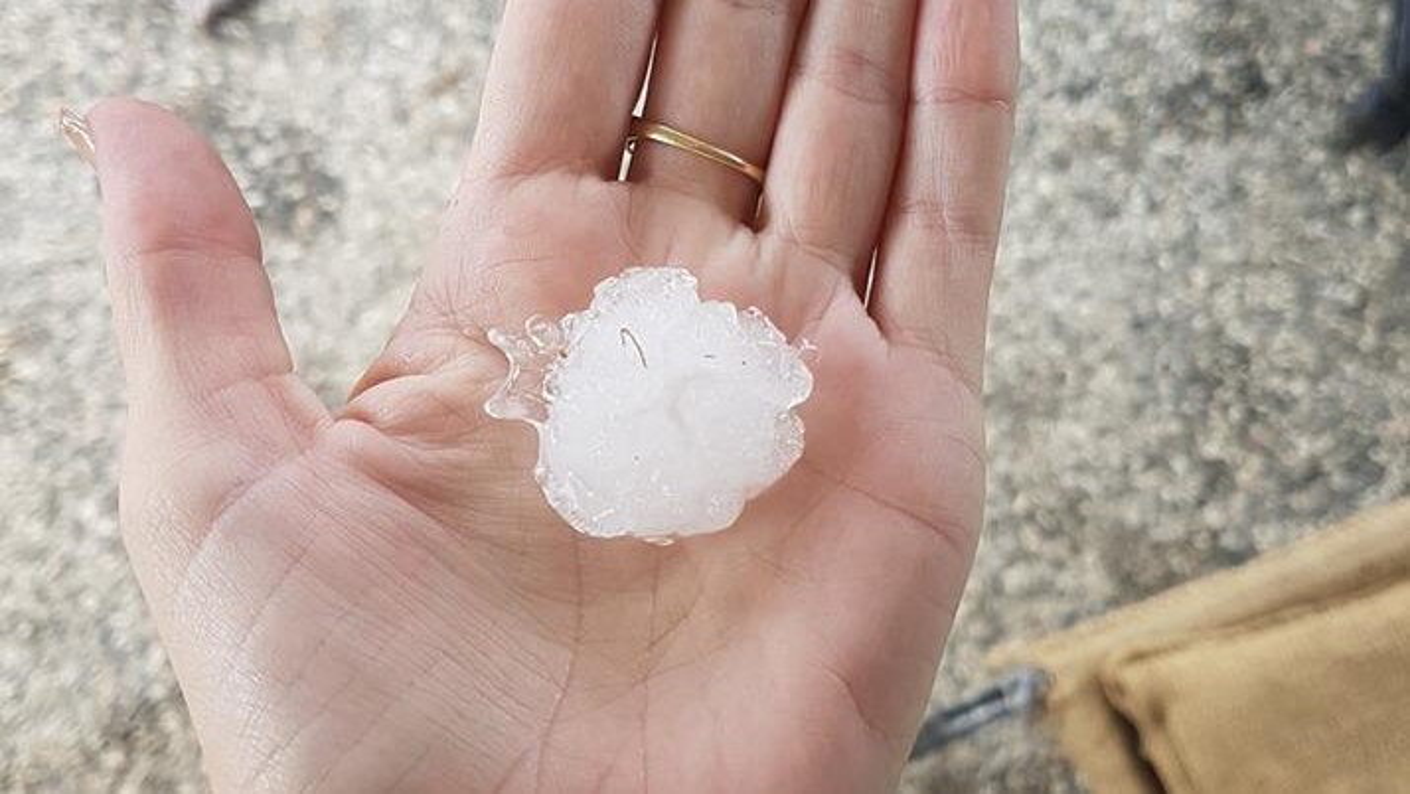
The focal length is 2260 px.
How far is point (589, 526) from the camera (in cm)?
28.3
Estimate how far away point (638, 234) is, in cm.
31.4
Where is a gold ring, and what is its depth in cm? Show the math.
Position in the image: (690, 147)
Opposite edges: (632, 127), (763, 172)
Size in the image = √((763 - 632)² + (172 - 127)²) = 139 px
Actual size ≈ 2.0 cm
Depth = focal length · actual size / size in the image = 2260 · 2.0 / 139 = 32.5 cm
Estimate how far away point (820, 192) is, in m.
0.315
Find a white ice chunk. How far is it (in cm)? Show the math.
Position in the image: (656, 405)
Opposite edges: (498, 394), (802, 425)
Size in the image = √((802 - 498)² + (425 - 394)²) = 306 px
Actual size ≈ 4.0 cm
Depth = focal length · actual size / size in the image = 2260 · 4.0 / 306 = 29.5 cm
